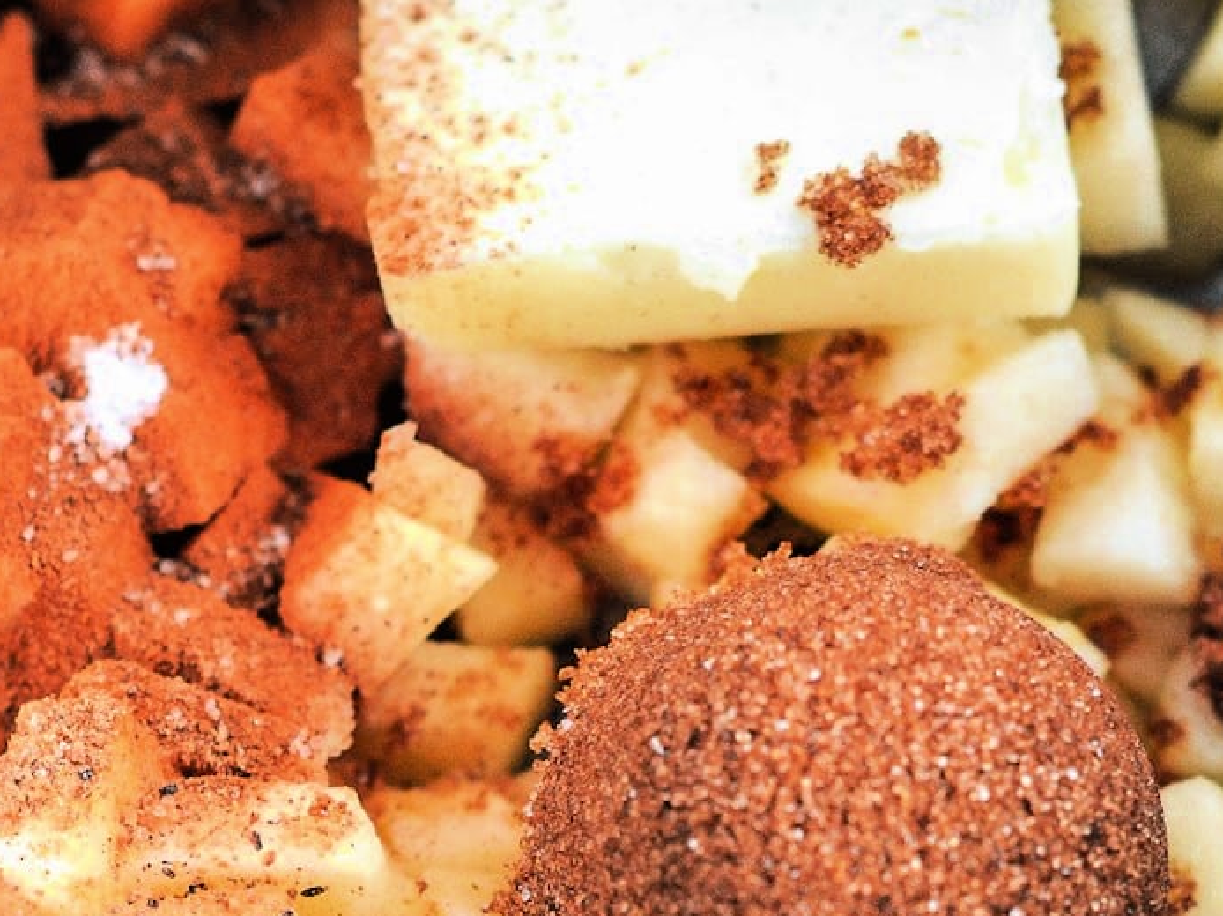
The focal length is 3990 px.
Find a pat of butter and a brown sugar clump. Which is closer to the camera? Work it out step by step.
Pat of butter: at (707, 44), depth ≈ 22.6 cm
Brown sugar clump: at (839, 876), depth ≈ 19.6 cm
Compare the depths: 19.6 < 22.6
Closer: brown sugar clump
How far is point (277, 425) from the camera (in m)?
0.229
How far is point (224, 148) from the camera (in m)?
0.238
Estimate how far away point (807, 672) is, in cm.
19.9
